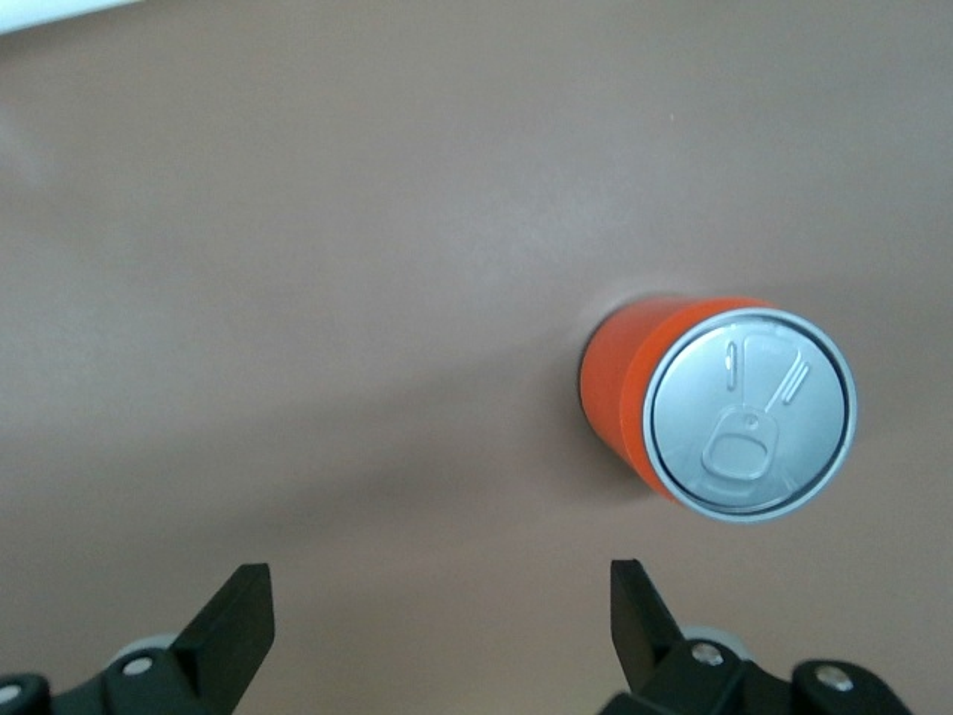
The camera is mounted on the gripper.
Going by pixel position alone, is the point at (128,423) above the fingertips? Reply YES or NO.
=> YES
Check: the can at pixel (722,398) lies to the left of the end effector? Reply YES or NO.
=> NO
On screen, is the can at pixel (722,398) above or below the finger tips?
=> above
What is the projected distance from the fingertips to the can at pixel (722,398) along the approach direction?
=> 27.0 centimeters
